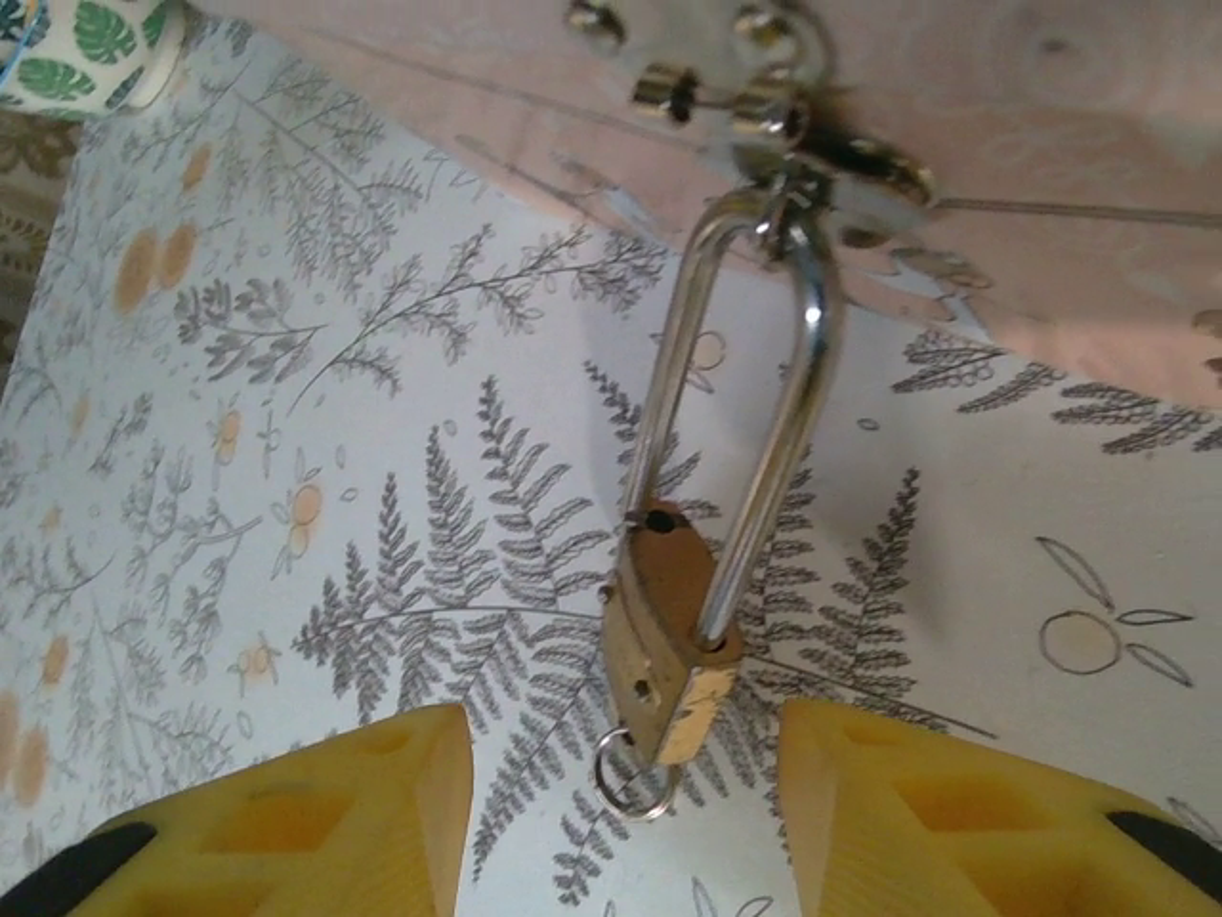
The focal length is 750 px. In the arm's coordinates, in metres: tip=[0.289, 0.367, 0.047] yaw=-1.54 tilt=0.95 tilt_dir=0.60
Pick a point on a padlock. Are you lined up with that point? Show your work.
Padlock: pixel (669, 640)
Spot straight below the gripper: (675, 738)
Error right in the image ≈ 0.004 m
Error up in the image ≈ 0.013 m
Image right, in the arm's axes = (cos(yaw), sin(yaw)) = (cos(-1.54), sin(-1.54)) = (0.031, -1.000)
Image up, in the arm's axes = (-sin(yaw), cos(yaw)) = (1.000, 0.031)
Move = error right · image right + error up · image up = 0.004 · (0.031, -1.000) + 0.013 · (1.000, 0.031) = (0.013, -0.004) m
New position = tip + move = (0.289, 0.367) + (0.013, -0.004) = (0.302, 0.363) m
Distance to move = √(0.013² + (-0.004)²) = 0.014 m
Lined up (within 0.02 m)? 0.014 < 0.02, so yes
